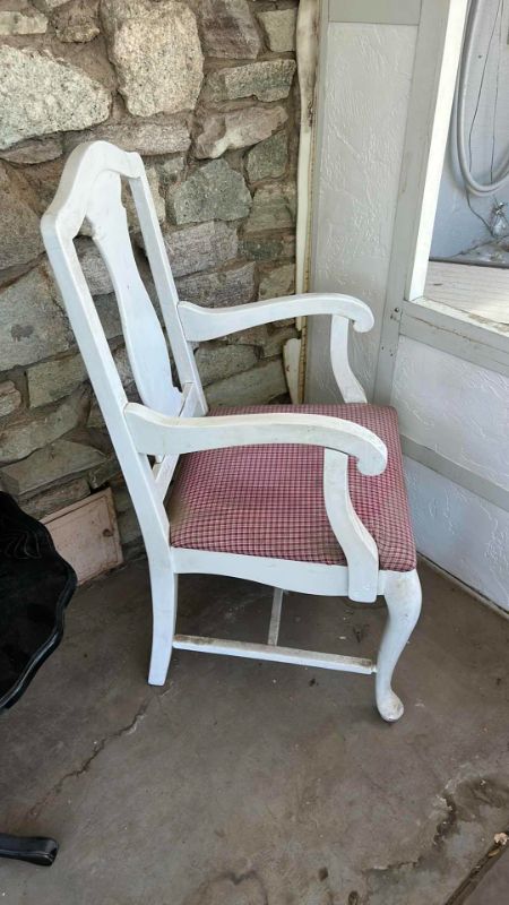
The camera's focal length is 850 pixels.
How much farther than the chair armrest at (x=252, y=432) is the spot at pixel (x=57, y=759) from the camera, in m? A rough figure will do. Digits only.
0.3
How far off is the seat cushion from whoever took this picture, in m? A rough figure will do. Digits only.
1.5
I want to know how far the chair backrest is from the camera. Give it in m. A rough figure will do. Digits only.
1.5
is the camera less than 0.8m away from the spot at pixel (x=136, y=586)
No.
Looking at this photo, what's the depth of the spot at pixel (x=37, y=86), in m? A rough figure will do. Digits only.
1.5
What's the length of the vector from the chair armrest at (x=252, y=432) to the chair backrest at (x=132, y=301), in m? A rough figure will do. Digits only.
0.4
